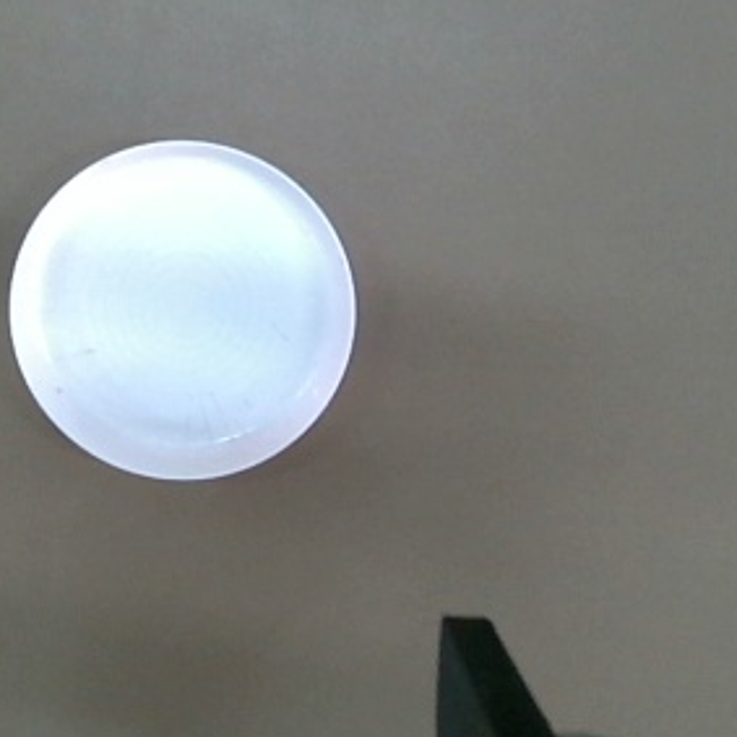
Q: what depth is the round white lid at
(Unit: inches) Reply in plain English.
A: Around 21.8 inches.
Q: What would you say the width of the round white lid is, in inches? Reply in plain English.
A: My estimate is 7.3 inches.
